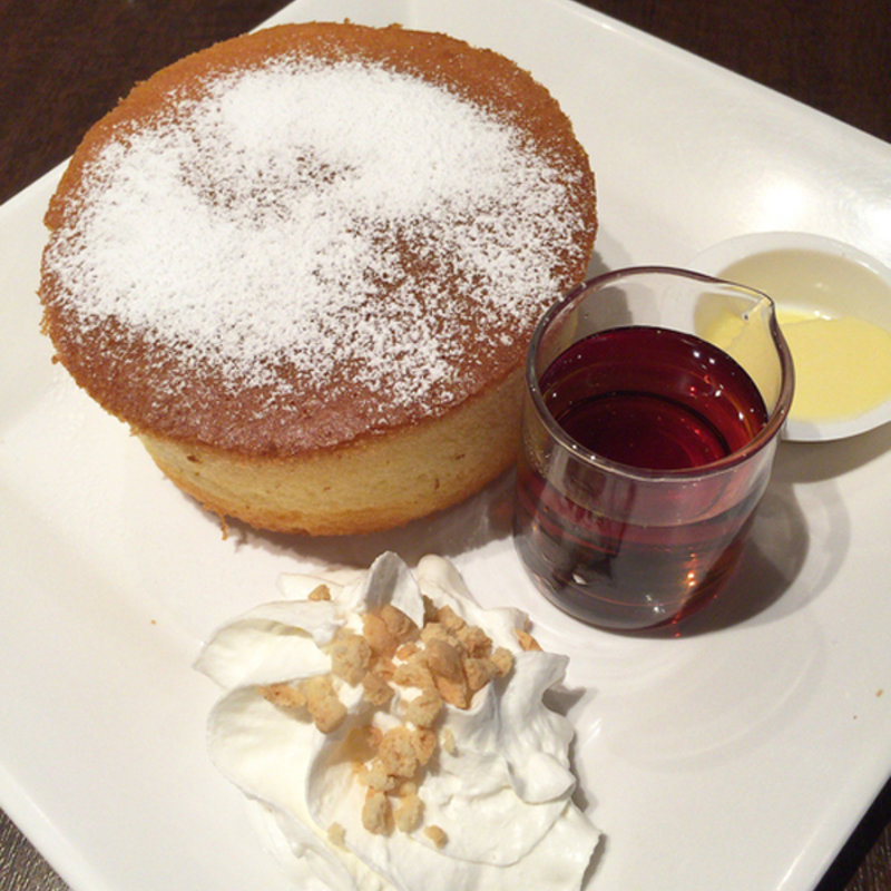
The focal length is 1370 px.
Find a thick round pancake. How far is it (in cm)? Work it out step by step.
Position in the image: (321, 268)
Opposite edges: (76, 380), (579, 148)
Span in pixels = √((579 − 76)² + (380 − 148)²) = 554 px
True span ≈ 10.8 cm
Distance from the camera = focal length × true span / span in pixels = 1370 × 10.8 / 554 = 26.7 cm
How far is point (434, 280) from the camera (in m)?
0.261
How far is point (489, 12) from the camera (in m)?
0.349
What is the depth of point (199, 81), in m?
0.295
